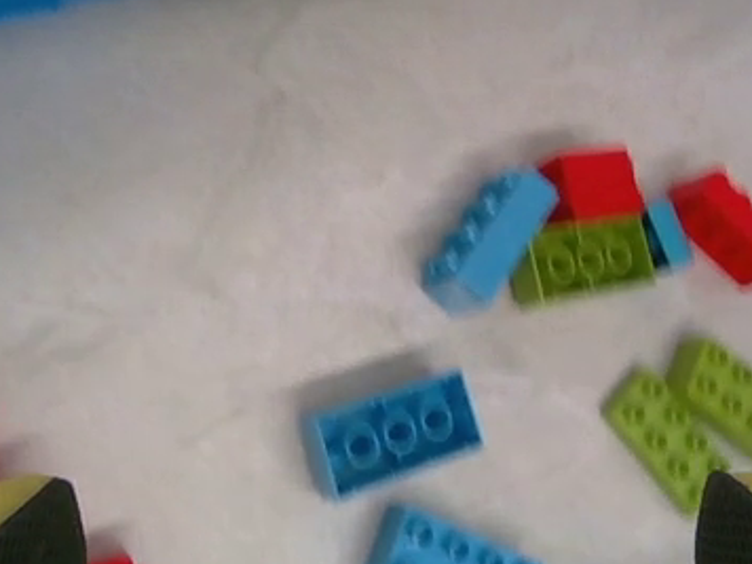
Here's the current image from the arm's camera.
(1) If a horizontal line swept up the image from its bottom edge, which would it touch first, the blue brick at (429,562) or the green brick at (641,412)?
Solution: the blue brick
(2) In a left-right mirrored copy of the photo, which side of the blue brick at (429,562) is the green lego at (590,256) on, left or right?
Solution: left
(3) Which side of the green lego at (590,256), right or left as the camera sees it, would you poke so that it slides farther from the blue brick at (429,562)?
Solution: left
